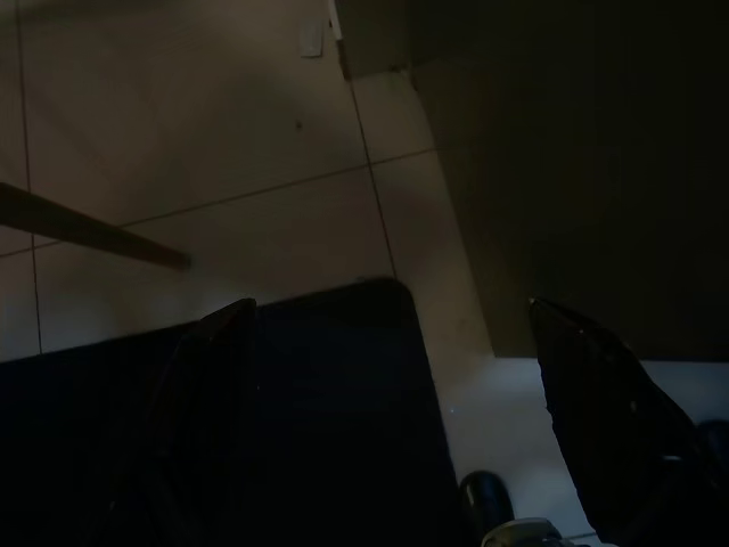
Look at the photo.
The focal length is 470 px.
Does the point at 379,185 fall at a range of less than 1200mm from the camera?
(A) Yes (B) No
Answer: A
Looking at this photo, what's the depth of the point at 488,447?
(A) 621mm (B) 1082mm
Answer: A
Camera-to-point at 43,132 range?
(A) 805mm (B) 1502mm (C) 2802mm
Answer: A
